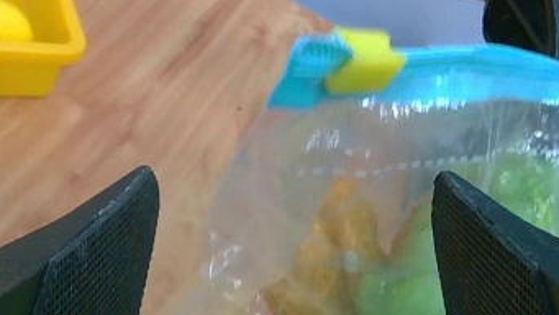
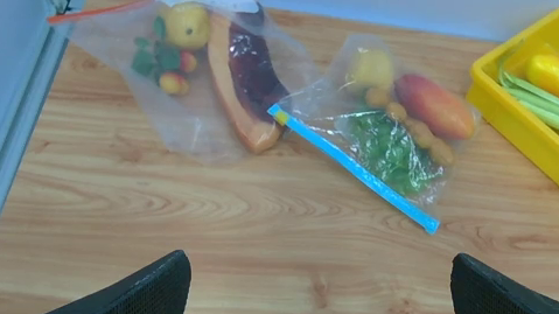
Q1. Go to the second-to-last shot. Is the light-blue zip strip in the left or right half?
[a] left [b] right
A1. b

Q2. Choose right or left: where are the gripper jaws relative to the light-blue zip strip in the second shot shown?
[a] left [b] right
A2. a

